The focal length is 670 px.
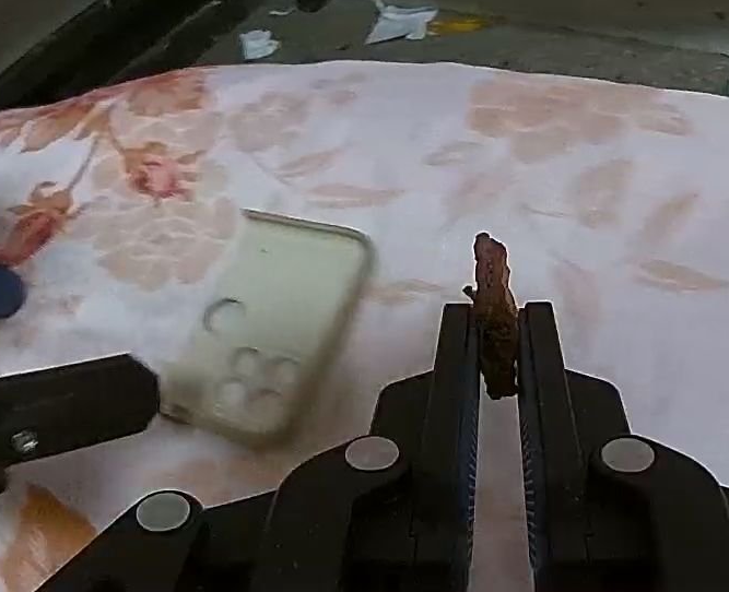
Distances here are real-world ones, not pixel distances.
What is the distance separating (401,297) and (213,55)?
1213mm

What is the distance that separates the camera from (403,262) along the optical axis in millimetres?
199

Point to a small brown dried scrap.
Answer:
(496, 296)

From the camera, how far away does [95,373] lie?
134mm

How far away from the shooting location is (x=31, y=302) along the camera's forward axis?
0.220m

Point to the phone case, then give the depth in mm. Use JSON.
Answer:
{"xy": [270, 323], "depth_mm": 200}

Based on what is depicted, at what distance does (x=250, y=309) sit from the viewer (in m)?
0.204

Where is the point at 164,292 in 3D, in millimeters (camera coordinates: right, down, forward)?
(-66, 1, 214)

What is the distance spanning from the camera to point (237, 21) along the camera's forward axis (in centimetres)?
133.2

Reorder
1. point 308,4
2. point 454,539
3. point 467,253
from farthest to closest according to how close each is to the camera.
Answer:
point 308,4 → point 467,253 → point 454,539

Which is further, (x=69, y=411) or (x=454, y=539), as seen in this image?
(x=69, y=411)

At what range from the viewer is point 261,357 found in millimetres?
192

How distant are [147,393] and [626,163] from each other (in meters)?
0.146

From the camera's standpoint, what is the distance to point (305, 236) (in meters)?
0.216

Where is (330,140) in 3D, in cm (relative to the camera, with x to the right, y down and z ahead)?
(-1.3, -5.5, 23.5)

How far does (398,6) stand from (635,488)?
4.220ft

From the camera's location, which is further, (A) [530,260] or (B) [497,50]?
(B) [497,50]

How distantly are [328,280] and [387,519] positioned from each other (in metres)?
0.130

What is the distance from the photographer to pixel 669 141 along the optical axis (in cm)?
18.4
